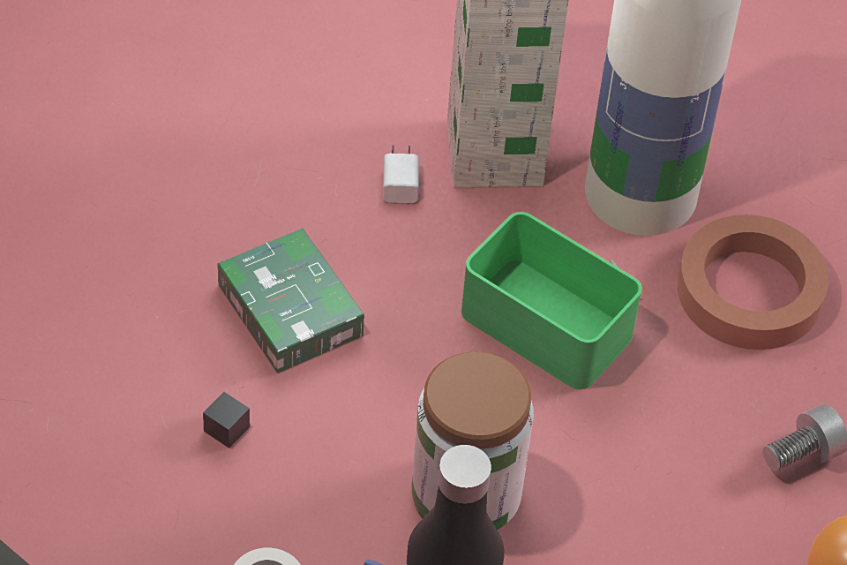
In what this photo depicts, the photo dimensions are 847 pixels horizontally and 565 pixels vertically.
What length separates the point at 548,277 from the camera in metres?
1.732

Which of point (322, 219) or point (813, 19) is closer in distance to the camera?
point (322, 219)

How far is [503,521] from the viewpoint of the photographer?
1.585 meters

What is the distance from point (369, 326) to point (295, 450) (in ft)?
0.405

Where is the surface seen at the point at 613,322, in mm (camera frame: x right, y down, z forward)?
(135, 29, 1641)

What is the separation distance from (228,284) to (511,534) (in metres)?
0.285

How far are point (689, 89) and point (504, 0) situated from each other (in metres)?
0.147

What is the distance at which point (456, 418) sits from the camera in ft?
4.934

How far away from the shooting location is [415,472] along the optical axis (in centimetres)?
157.5

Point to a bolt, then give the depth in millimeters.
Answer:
(809, 439), 1622 millimeters

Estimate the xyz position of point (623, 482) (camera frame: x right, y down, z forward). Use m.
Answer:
(0.141, 0.141, 1.625)

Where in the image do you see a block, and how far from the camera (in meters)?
(226, 419), 1.613 meters

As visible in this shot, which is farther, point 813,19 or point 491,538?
point 813,19

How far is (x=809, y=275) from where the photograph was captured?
5.641 ft

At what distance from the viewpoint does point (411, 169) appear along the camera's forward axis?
1.768 m

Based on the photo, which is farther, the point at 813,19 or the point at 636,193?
the point at 813,19

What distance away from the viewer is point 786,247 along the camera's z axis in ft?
5.708

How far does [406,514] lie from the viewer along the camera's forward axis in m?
1.600

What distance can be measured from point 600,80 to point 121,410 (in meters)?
0.493
